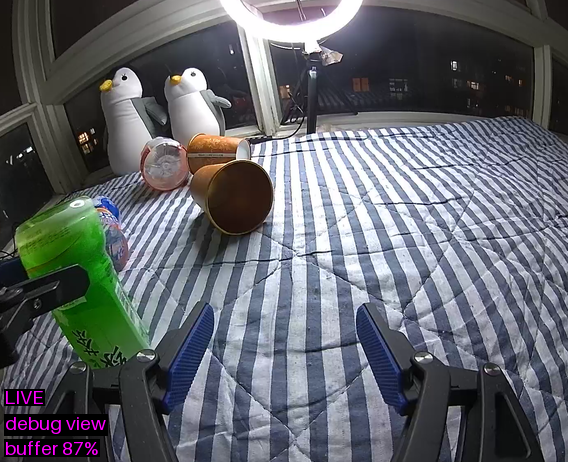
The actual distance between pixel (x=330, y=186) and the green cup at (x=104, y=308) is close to 26.3 cm.
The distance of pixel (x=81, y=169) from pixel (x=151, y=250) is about 72.7 cm.
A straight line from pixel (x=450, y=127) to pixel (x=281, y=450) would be 55.2 cm long.
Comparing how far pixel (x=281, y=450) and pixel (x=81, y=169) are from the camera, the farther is pixel (x=81, y=169).
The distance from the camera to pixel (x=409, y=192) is 25.9 cm.
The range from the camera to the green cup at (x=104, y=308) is 12.0 cm.
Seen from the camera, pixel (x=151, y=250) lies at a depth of 25.9 cm.
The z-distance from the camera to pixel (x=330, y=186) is 29.8 cm.
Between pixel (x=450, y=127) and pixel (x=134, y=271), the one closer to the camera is pixel (x=134, y=271).
